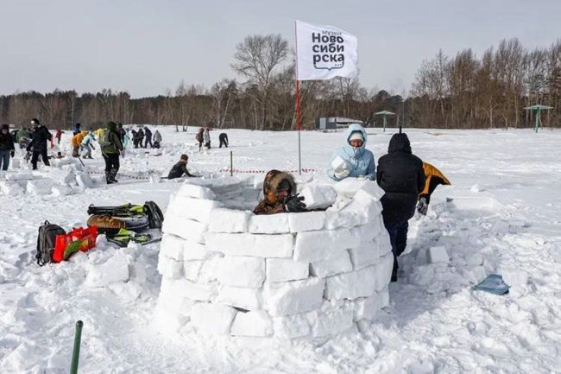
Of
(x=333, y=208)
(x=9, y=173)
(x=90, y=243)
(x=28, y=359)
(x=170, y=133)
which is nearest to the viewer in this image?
(x=28, y=359)

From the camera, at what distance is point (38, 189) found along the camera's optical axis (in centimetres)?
990

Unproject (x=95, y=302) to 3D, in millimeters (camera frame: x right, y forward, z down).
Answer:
(-1651, 4148, 1032)

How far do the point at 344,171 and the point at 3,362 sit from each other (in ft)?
11.4

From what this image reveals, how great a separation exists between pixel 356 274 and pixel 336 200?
83 centimetres

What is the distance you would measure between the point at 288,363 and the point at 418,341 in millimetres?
1056

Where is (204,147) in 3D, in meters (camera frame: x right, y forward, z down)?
(-4.04, 24.62, -2.10)

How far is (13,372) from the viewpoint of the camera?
3.03 metres

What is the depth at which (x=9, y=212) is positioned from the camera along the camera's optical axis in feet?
26.7

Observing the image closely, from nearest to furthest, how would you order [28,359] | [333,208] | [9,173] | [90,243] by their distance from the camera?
[28,359], [333,208], [90,243], [9,173]

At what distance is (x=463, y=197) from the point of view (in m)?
7.86

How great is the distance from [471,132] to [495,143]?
341 inches

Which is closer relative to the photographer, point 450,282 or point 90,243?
point 450,282

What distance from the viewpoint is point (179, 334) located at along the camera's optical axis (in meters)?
3.69

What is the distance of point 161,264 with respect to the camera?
13.6 ft

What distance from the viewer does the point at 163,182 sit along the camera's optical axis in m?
11.6

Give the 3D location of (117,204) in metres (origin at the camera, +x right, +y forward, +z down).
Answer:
(-3.19, 9.13, 0.34)

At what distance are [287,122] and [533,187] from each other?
41484 mm

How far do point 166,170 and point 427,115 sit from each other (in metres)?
42.3

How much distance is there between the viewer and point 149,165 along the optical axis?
16.8 metres

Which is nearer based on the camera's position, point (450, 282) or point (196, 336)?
point (196, 336)

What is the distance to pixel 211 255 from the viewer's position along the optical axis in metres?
3.77
